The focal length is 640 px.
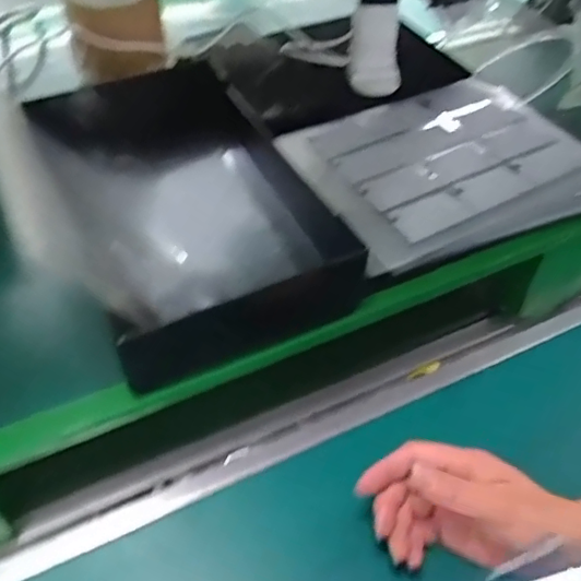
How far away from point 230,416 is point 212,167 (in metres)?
0.202

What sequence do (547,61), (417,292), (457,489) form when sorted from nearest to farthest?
(457,489), (417,292), (547,61)

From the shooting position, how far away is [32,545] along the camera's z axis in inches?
16.63

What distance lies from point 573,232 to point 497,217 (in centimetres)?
7.3

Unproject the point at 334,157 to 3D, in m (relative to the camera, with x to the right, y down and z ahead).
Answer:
(0.035, -0.105, 0.508)

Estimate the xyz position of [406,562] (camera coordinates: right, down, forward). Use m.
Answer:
(0.072, 0.169, 0.393)

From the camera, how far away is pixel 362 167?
49.0 centimetres

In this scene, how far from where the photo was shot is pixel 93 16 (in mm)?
538

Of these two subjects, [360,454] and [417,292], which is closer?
[417,292]

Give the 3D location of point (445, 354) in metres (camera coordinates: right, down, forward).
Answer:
(0.129, 0.054, 0.534)

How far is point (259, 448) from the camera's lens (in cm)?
47.6

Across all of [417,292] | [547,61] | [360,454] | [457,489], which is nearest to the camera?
[457,489]

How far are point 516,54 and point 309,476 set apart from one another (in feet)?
1.790

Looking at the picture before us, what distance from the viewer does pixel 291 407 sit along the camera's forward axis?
50.4 centimetres

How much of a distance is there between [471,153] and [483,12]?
0.253 meters

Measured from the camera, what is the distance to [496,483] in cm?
38.1

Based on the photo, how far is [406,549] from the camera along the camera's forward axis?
39.7 cm

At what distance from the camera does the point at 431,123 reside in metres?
0.524

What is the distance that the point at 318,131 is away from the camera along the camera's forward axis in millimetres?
528

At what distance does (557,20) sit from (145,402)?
2.026 ft

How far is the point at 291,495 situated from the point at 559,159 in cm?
33.1
